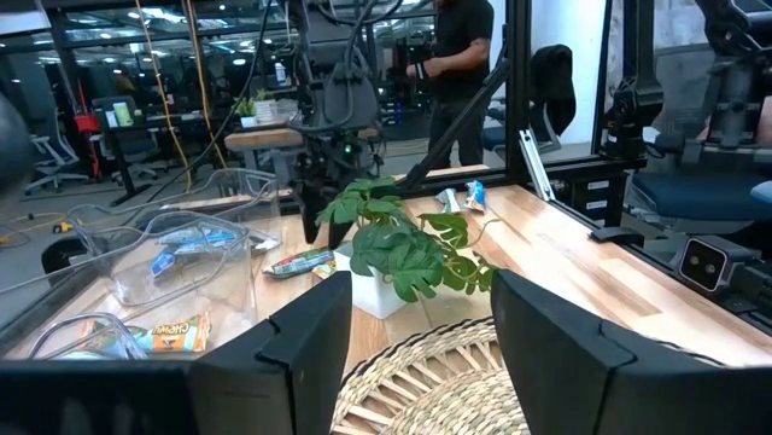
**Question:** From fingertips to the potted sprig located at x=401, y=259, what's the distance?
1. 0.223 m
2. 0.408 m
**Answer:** 1

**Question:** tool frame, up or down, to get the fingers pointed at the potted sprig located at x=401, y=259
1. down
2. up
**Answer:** 1

